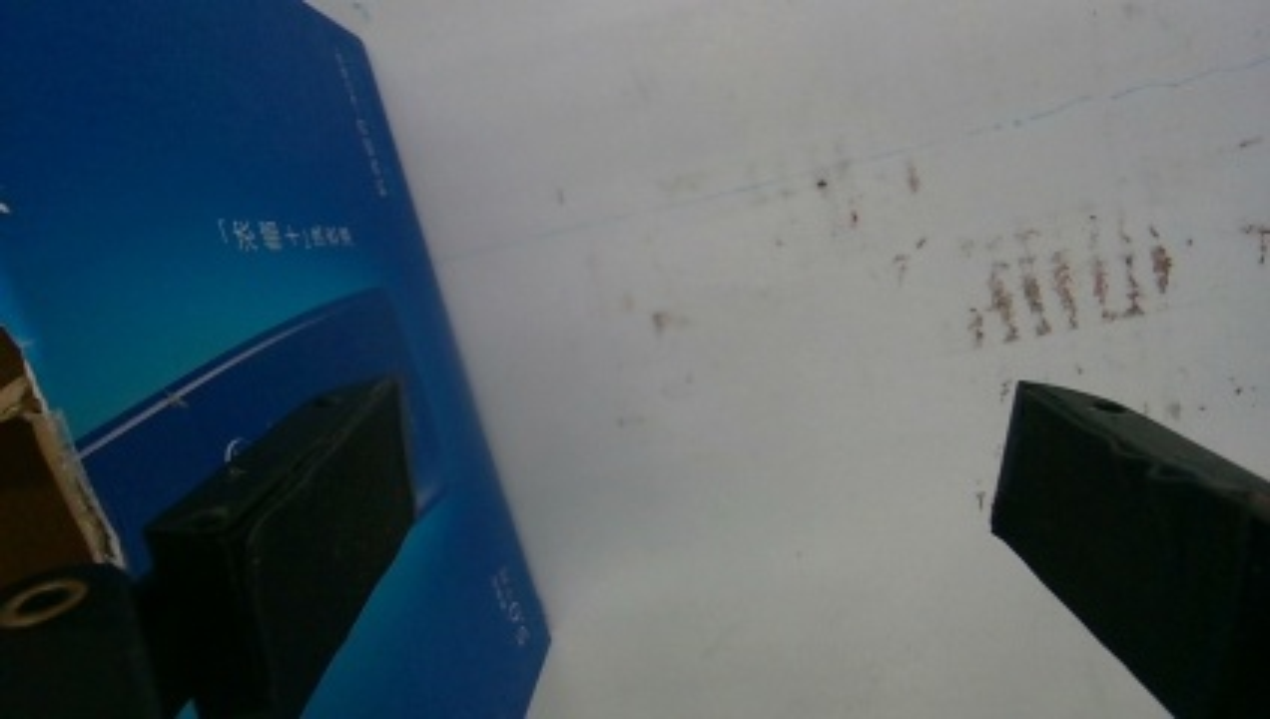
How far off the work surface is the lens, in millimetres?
roughly 244 millimetres

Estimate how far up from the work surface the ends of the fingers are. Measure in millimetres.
roughly 134 millimetres

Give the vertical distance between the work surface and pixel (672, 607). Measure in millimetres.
roughly 0 millimetres

